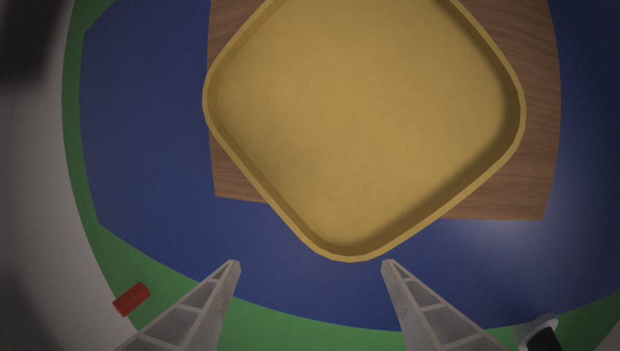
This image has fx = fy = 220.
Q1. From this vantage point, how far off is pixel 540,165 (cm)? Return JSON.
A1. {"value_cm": 14.4}

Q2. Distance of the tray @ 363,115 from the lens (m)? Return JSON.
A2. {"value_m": 0.187}

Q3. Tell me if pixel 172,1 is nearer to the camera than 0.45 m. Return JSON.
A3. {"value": true}

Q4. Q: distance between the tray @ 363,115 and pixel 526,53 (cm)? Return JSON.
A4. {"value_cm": 19.3}

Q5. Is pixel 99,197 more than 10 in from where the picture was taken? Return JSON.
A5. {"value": true}

